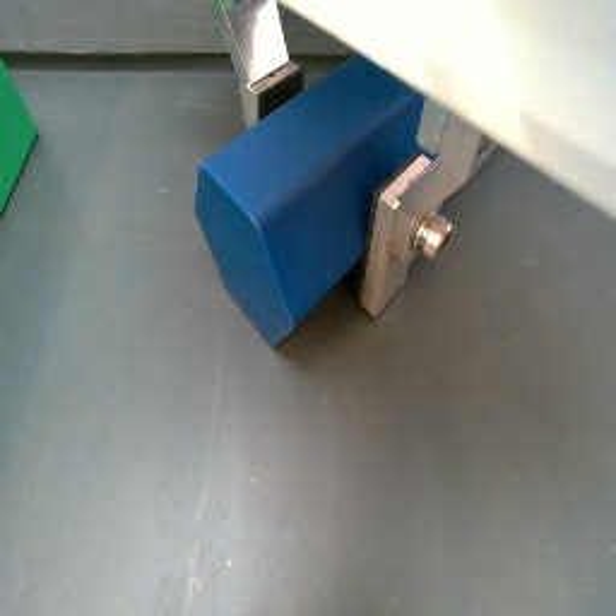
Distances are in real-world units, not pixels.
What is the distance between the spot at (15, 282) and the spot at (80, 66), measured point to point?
around 123 mm
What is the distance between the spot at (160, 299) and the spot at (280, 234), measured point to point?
around 61 mm
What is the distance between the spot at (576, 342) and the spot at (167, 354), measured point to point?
around 143 mm
